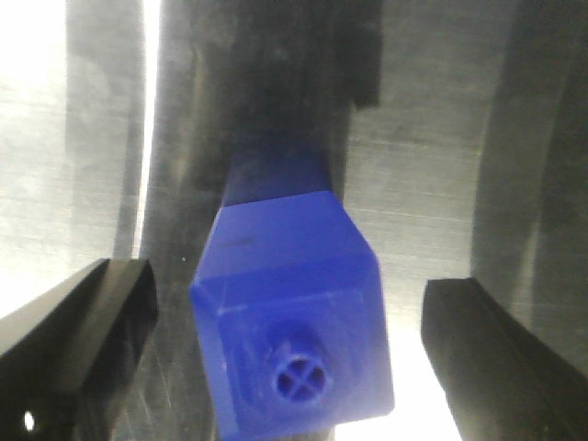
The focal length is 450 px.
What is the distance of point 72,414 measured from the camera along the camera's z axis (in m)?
0.069

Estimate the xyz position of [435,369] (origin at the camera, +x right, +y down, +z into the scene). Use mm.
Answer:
(36, 40, 107)

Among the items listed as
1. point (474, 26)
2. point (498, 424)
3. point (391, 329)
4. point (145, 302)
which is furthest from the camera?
point (391, 329)

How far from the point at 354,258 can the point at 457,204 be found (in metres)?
0.080

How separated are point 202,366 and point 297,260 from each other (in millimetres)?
97

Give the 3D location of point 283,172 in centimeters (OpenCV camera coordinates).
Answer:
(0.0, -1.0, 16.2)

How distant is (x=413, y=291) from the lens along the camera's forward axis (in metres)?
0.175

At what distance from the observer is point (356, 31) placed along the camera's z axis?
15.1 centimetres

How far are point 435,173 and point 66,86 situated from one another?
130mm

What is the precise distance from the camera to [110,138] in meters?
0.157

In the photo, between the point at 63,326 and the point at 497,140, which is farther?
the point at 497,140

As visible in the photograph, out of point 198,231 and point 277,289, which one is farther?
point 198,231

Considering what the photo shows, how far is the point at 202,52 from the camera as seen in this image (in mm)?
151

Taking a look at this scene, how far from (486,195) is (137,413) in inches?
6.37

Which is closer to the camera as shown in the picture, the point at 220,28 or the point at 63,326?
the point at 63,326

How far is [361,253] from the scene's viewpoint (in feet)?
0.342

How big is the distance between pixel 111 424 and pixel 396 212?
115mm

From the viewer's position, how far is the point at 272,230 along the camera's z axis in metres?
0.132

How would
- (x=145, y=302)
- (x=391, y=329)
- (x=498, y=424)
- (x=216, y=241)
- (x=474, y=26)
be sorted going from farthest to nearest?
(x=391, y=329), (x=474, y=26), (x=216, y=241), (x=145, y=302), (x=498, y=424)

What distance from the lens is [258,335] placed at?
0.312 ft

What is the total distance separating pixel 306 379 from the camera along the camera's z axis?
9.4 centimetres

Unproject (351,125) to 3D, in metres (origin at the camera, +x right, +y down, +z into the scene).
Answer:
(0.024, -0.026, 0.158)
